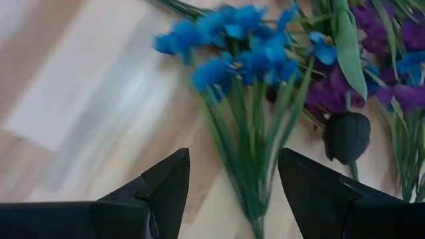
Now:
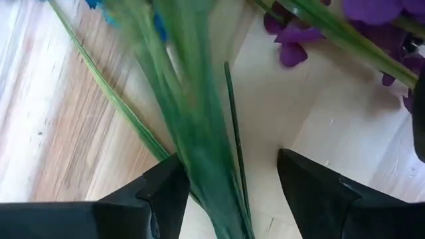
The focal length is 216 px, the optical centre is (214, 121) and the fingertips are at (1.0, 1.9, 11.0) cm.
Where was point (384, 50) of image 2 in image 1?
[312, 115]
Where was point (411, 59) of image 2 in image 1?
[322, 119]
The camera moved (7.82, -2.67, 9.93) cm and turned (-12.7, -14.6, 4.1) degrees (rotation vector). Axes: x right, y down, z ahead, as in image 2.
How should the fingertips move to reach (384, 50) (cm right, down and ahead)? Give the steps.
Match in image 1: (312, 115)
Lens distortion: small
Corrected for the turn = (312, 115) rotated by (12.7, 14.6, -4.1) degrees = (392, 49)
Disparity in x = 392 − 384 = 8 px, too small to triangulate
Depth ≈ 9.3 cm
Right of the camera = (x − centre x) × depth / focal length = (384 − 214) × 9.3 / 216 = 7.3 cm
Down from the camera = (y − centre y) × depth / focal length = (50 − 121) × 9.3 / 216 = -3.1 cm
Offset = (right, down, depth) − fingertips = (7.3, -3.1, 9.3) − (1.0, 1.9, 11.0) = (6.3, -5.0, -1.7) cm
Would closing now pinch that exact spot? no
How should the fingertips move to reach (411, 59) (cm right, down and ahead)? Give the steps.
Match in image 1: (322, 119)
Lens distortion: small
Corrected for the turn = (322, 119) rotated by (12.7, 14.6, -4.1) degrees = (406, 53)
Disparity in y = 53 − 59 = -6 px, too small to triangulate
Depth ≈ 9.3 cm
Right of the camera = (x − centre x) × depth / focal length = (411 − 214) × 9.3 / 216 = 8.5 cm
Down from the camera = (y − centre y) × depth / focal length = (59 − 121) × 9.3 / 216 = -2.7 cm
Offset = (right, down, depth) − fingertips = (8.5, -2.7, 9.3) − (1.0, 1.9, 11.0) = (7.5, -4.6, -1.7) cm
Would closing now pinch that exact spot? no
